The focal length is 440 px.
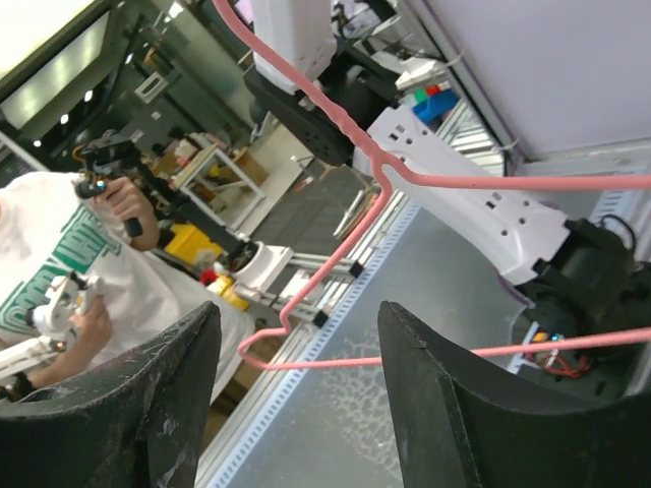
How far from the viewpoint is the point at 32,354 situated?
0.77 metres

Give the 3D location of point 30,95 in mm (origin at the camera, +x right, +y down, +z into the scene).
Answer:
(-2923, -1473, 4235)

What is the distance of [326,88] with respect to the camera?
0.41 m

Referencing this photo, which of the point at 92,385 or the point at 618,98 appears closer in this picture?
the point at 92,385

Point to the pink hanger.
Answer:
(491, 181)

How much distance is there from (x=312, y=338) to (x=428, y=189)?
48.8cm

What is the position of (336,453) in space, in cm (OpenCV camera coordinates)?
(1.4, 28.6, 59.4)

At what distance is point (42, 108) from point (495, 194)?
200.29 inches

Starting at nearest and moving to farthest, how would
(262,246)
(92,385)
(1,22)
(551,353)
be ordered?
1. (92,385)
2. (551,353)
3. (262,246)
4. (1,22)

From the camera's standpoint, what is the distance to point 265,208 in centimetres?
447.1

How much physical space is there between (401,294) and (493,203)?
0.36m

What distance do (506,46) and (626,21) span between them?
0.14 m

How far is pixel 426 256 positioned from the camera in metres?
0.76

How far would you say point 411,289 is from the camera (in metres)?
0.72

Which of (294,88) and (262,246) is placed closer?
(294,88)

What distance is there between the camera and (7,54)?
3.99 meters

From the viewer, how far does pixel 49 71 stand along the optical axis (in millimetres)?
4247

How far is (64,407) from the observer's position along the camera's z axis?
61mm
